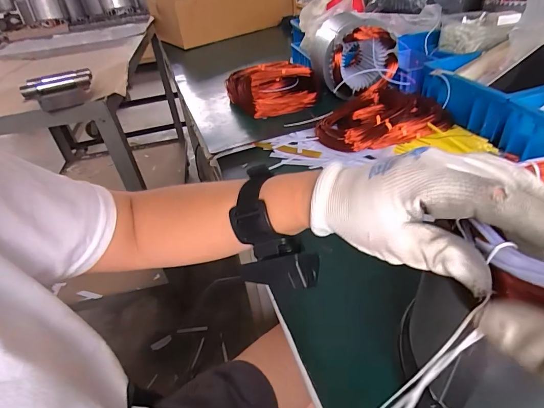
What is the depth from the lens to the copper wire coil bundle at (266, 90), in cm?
73.9
